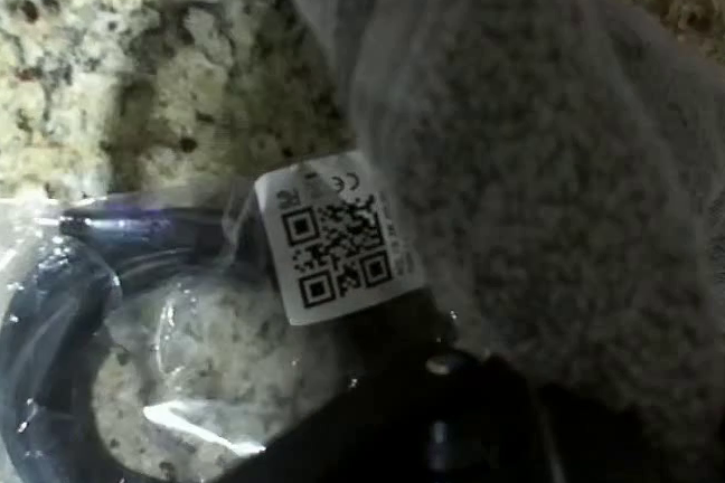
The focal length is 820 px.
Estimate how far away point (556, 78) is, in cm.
11.6
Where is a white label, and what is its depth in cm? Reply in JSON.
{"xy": [348, 265], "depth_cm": 25.7}
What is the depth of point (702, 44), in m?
0.31
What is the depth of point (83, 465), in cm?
26.3
